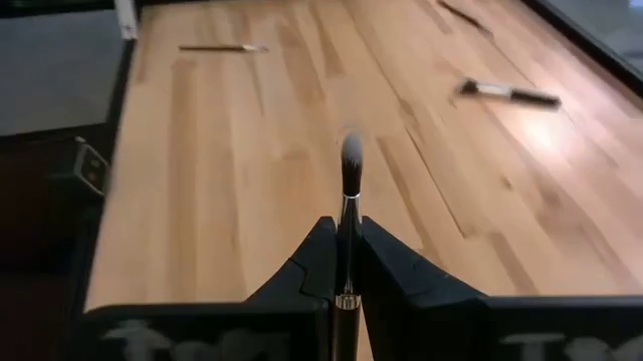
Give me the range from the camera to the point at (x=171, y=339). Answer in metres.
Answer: 0.034 metres
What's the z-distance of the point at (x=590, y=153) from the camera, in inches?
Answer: 16.0 inches
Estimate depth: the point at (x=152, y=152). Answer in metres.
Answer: 0.396 metres
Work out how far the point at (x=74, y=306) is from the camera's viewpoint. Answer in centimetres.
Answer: 28.8 centimetres
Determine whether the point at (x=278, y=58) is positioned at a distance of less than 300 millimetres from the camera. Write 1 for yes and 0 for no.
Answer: 0
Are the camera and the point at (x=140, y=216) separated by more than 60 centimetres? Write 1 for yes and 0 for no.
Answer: 0
